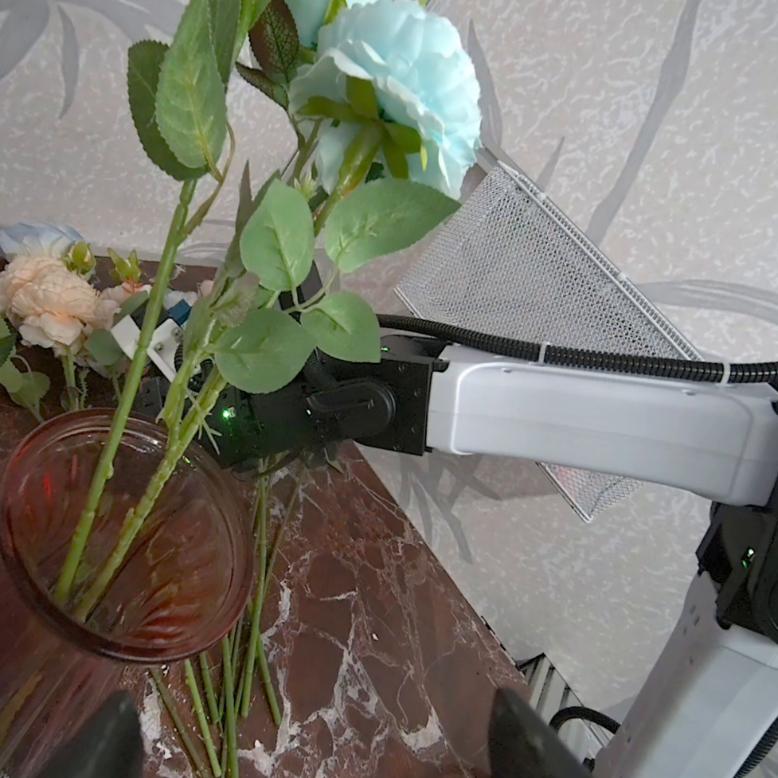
> Where's the pale blue flower at (392, 44) relative to the claw, left or right?
right
> How far ahead, along the approach direction, is the reddish vase from the gripper fingers? [centimeters] No need to be exact. Number only.
8
> What's the tool-frame vertical offset between the gripper's line and the pale blue flower at (392, 44)? [centimeters] No need to be exact. Number only. Use signs: + is down.
-11
